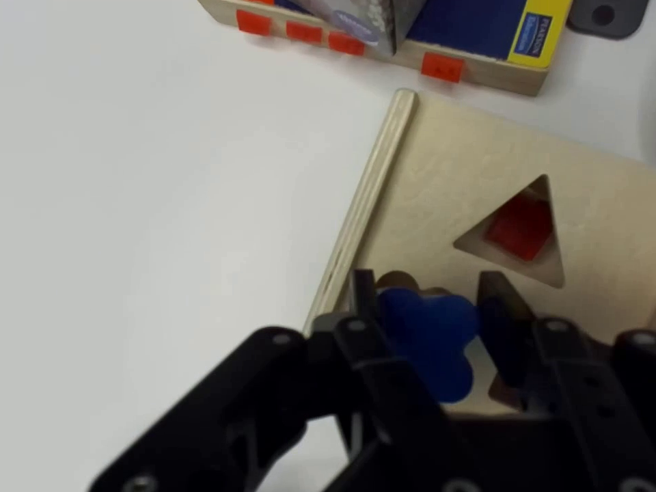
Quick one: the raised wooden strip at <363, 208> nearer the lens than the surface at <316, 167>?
Yes

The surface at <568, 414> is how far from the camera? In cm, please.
The surface at <568, 414> appears at a camera distance of 8.8 cm.

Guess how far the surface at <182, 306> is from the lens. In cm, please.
Seen from the camera, the surface at <182, 306> lies at a depth of 39.5 cm.

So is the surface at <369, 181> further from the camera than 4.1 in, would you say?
Yes

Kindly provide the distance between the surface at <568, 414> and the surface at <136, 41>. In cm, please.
A string stretched from the surface at <568, 414> to the surface at <136, 41> would measure 42.0 cm.

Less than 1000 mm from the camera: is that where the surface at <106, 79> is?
Yes

